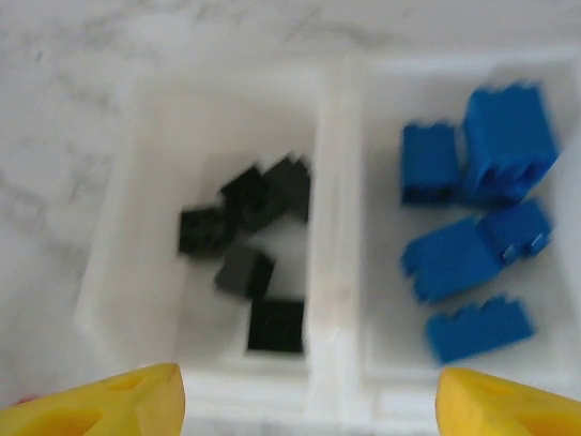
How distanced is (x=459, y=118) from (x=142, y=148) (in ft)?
0.588

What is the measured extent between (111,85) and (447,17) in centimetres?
27.5

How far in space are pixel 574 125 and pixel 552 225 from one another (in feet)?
0.169

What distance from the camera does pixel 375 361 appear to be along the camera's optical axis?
9.16 inches

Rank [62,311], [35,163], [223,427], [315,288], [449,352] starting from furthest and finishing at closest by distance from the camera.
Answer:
1. [35,163]
2. [62,311]
3. [223,427]
4. [449,352]
5. [315,288]

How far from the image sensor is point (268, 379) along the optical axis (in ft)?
0.658

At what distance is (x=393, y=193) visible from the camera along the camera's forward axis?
0.266 meters

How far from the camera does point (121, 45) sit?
37.6 cm

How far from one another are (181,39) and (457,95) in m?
0.248

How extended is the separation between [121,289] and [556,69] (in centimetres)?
23.9

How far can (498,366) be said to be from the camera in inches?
8.55

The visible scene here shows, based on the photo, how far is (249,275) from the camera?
0.769ft

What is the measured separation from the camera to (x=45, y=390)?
0.274 meters

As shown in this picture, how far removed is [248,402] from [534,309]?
159 millimetres

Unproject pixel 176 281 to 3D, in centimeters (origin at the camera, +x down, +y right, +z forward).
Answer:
(4.0, -7.3, 27.1)

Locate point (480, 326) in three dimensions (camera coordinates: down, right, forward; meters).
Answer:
(0.053, 0.093, 0.200)

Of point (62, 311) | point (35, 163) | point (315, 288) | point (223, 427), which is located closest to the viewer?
point (315, 288)

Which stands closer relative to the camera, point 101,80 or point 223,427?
point 223,427

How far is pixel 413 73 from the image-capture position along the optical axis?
21.1 centimetres

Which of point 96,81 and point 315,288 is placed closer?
point 315,288

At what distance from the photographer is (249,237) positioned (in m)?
0.276

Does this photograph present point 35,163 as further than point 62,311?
Yes

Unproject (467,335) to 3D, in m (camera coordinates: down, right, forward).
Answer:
(0.057, 0.086, 0.200)
